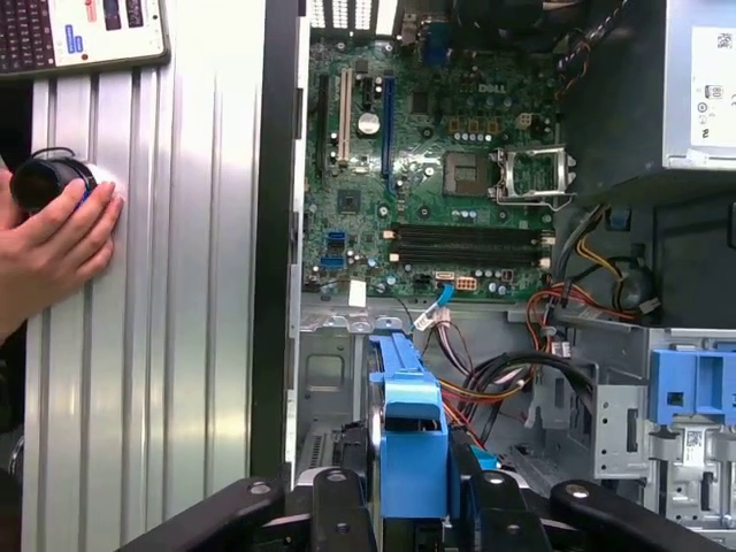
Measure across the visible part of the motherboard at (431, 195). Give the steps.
Physical size: about 23.4 cm
Edges: (427, 296), (437, 57)
Size in pixels = sqrt((437 - 427)^2 + (296 - 57)^2) = 239 px
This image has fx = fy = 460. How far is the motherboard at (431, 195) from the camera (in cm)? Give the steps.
Distance from the camera = focal length * physical size / size in pixels = 460 * 23.4 / 239 = 45.0 cm
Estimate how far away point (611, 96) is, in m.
0.365
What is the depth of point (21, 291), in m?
0.402
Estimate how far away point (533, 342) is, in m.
0.438
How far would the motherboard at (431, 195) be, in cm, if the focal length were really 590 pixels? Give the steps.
Distance from the camera = focal length * physical size / size in pixels = 590 * 23.4 / 239 = 57.8 cm
